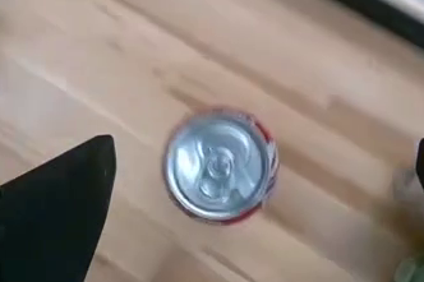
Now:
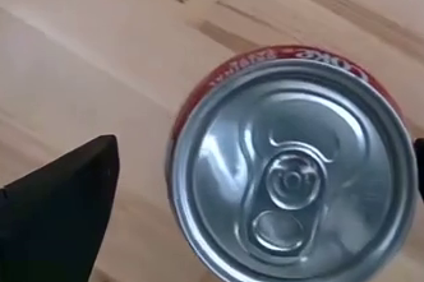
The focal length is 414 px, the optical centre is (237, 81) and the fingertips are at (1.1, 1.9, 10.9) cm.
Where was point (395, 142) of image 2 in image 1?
[264, 153]
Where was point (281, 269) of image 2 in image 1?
[213, 205]
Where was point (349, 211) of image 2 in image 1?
[243, 180]
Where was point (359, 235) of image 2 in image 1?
[247, 191]
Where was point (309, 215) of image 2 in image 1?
[226, 180]
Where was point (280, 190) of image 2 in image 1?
[213, 169]
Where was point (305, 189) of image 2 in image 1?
[224, 169]
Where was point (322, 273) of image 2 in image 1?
[231, 208]
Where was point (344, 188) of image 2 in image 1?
[241, 170]
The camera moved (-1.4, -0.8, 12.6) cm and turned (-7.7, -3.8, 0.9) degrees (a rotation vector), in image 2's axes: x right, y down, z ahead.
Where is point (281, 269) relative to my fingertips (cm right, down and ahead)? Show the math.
Same point in image 1: (213, 205)
Lens distortion: small
Without the rotation = (213, 205) rotated by (7.7, 3.8, -0.9) degrees = (242, 146)
Parallax in y = 146 - 269 = -123 px
Pixels from centre = 146 - 81 = 65 px
Depth = (focal length × move down - pixels from centre × move ahead) / parallax = (414 × (-0.8) - 65 × 12.6) / (-123) = (-331.2 - 819) / (-123) = -1150.2 / (-123) = 9.4 cm
Right of the camera = (x - centre x) × depth / focal length = (281 - 237) × 9.4 / 414 = 1.0 cm
Down from the camera = (y - centre y) × depth / focal length = (269 - 81) × 9.4 / 414 = 4.3 cm
From the fingertips = (right, down, depth) - fingertips = (1.0, 4.3, 9.4) - (1.1, 1.9, 10.9) = (-0.1, 2.4, -1.5) cm
Would closing now pinch that exact spot? maybe
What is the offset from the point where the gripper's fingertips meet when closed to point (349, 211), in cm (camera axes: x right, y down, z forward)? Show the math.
Same point in image 1: (243, 180)
Lens distortion: small
Without the rotation = (243, 180) rotated by (7.7, 3.8, -0.9) degrees = (271, 123)
Parallax in y = 123 - 211 = -88 px
Pixels from centre = 123 - 81 = 42 px
Depth = (focal length × move down - pixels from centre × move ahead) / parallax = (414 × (-0.8) - 42 × 12.6) / (-88) = (-331.2 - 529.2) / (-88) = -860.4 / (-88) = 9.8 cm
Right of the camera = (x - centre x) × depth / focal length = (349 - 237) × 9.8 / 414 = 2.7 cm
Down from the camera = (y - centre y) × depth / focal length = (211 - 81) × 9.8 / 414 = 3.1 cm
From the fingertips = (right, down, depth) - fingertips = (2.7, 3.1, 9.8) - (1.1, 1.9, 10.9) = (1.6, 1.2, -1.1) cm
Would closing now pinch that exact spot? yes
